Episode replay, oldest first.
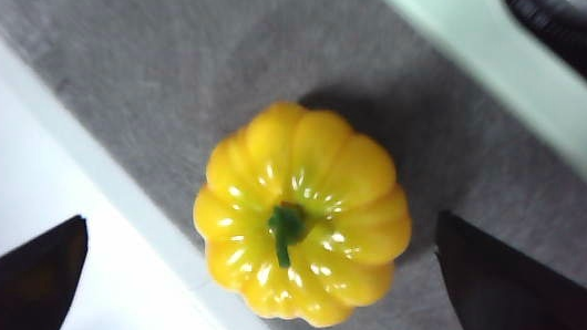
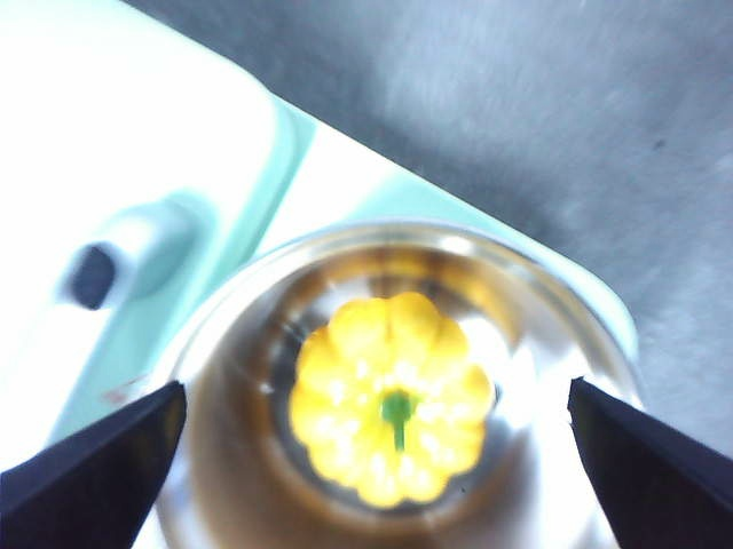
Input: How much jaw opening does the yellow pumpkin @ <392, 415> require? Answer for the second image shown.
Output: Best guess: 3.0 inches.
